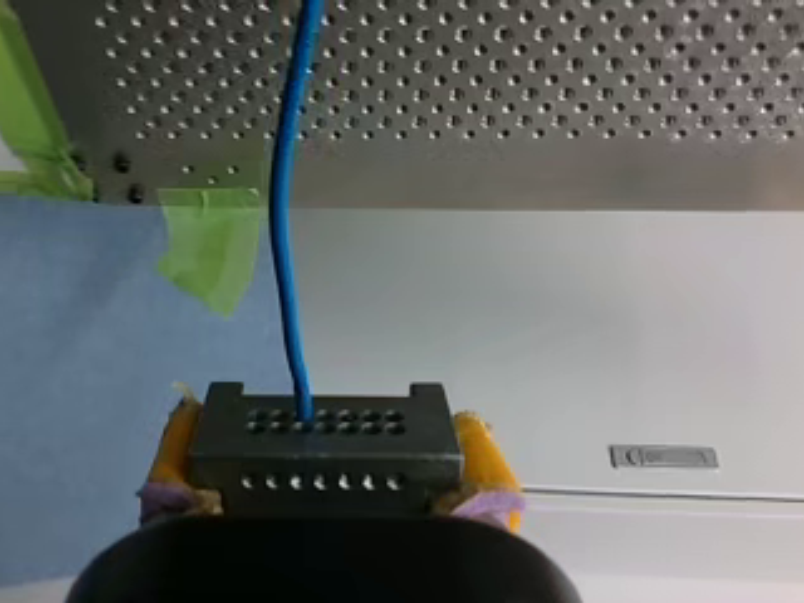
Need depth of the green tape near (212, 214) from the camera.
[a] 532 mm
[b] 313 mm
a
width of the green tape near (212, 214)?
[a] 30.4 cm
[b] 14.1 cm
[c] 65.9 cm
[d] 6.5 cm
d
